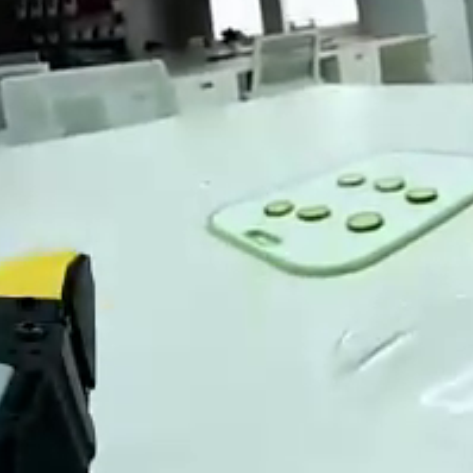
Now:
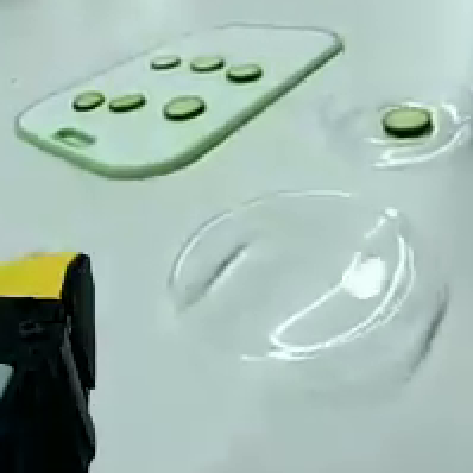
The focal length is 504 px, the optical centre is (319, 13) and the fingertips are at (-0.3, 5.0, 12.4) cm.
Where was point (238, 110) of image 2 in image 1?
[413, 226]
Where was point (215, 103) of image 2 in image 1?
[393, 219]
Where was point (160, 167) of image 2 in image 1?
[339, 269]
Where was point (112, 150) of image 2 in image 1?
[297, 252]
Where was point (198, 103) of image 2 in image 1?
[378, 218]
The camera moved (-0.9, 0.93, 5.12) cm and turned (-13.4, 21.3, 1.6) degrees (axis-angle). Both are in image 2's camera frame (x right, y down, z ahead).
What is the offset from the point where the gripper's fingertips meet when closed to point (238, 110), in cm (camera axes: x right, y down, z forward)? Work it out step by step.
Same point in image 1: (413, 226)
Lens distortion: too large to triangulate
Estimated depth ≈ 35.5 cm
Right of the camera ≈ -5.8 cm
Down from the camera ≈ 7.0 cm
From the fingertips = (right, down, depth) - fingertips = (-5.8, 7.0, 35.5) - (-0.3, 5.0, 12.4) = (-5.5, 2.0, 23.1) cm
Between the fingers? no
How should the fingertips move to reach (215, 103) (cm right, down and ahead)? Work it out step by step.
Same point in image 1: (393, 219)
Lens distortion: too large to triangulate
Estimated depth ≈ 37.1 cm
Right of the camera ≈ -7.9 cm
Down from the camera ≈ 6.8 cm
From the fingertips = (right, down, depth) - fingertips = (-7.9, 6.8, 37.1) - (-0.3, 5.0, 12.4) = (-7.6, 1.8, 24.7) cm
Between the fingers? no
